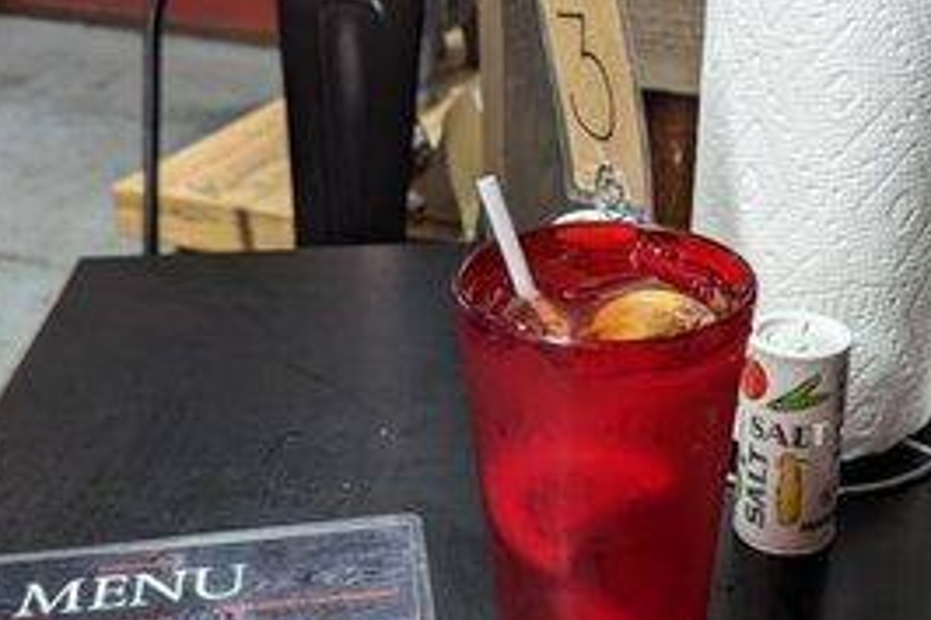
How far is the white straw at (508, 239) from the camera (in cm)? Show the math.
Edge pixels: (483, 175), (530, 304)
Actual size ≈ 5.8 cm
Size in the image = √((530 − 483)² + (304 − 175)²) = 137 px
Focal length ≈ 1280 px
Distance from the camera = focal length × actual size ÷ size in the image = 1280 × 5.8 ÷ 137 = 54.2 cm
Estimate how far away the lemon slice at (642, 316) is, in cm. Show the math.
Edge pixels: (586, 320), (715, 314)
Actual size ≈ 5.4 cm
Size in the image = √((715 − 586)² + (320 − 314)²) = 129 px
Distance from the camera = focal length × actual size ÷ size in the image = 1280 × 5.4 ÷ 129 = 53.6 cm
